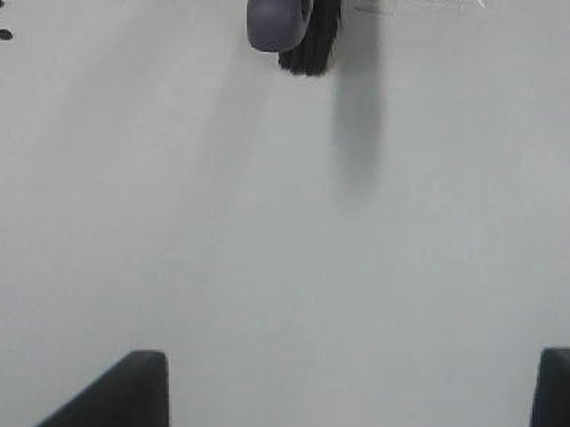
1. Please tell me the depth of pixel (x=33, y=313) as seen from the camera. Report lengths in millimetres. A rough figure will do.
399 mm
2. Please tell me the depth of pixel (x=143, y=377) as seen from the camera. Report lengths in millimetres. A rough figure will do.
107 mm
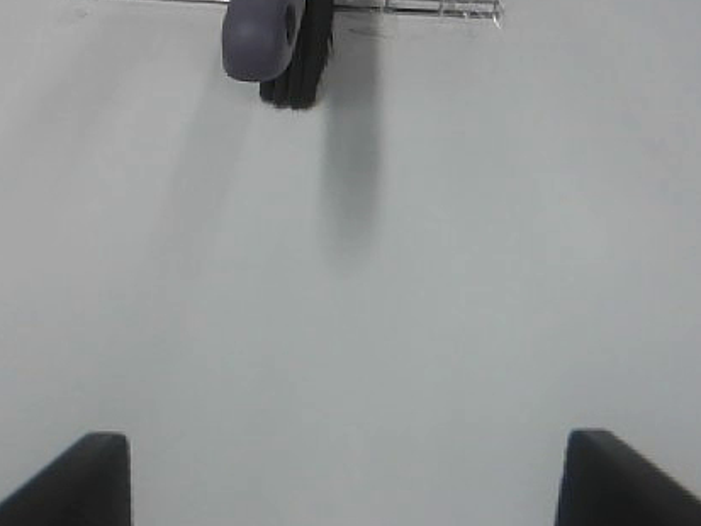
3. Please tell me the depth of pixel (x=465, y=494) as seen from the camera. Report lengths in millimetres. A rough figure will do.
358 mm
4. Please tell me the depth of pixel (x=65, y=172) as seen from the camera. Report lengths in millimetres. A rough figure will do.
471 mm
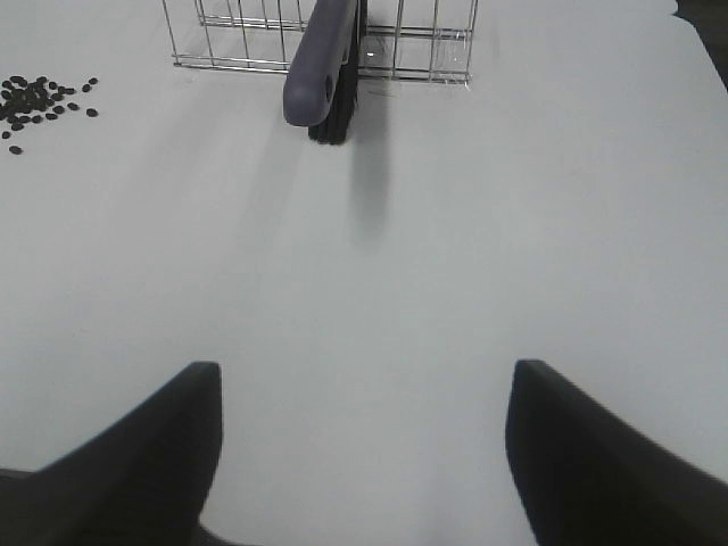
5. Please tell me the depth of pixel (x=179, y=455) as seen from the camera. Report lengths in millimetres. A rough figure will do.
94 mm
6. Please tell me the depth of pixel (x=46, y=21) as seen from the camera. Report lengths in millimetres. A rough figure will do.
619 mm
